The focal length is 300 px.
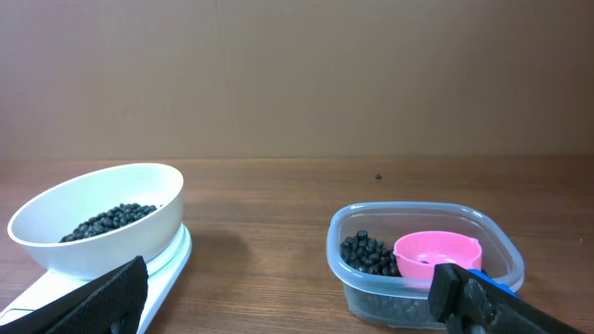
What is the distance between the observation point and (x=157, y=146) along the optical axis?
26.55 inches

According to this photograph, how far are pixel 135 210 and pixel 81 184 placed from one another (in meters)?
0.075

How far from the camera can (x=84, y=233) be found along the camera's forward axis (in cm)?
34.3

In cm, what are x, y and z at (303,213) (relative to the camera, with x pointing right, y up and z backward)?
(1.4, -7.1, -45.4)

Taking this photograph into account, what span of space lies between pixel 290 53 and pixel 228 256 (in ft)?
1.229

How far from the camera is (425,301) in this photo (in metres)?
0.236

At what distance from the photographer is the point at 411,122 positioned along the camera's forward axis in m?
0.581

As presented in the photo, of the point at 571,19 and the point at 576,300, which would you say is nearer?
the point at 576,300

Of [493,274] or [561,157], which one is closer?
[493,274]

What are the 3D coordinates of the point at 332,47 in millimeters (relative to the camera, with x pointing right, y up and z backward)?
(70, 214, -541)

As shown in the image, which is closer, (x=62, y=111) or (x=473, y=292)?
(x=473, y=292)

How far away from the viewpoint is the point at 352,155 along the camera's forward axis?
62.6cm

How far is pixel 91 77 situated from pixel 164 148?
20.4cm

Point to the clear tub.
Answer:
[407,210]

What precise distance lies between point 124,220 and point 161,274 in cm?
8.4

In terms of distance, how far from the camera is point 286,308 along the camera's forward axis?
304 mm

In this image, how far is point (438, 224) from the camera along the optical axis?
320 mm

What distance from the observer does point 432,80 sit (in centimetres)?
54.4
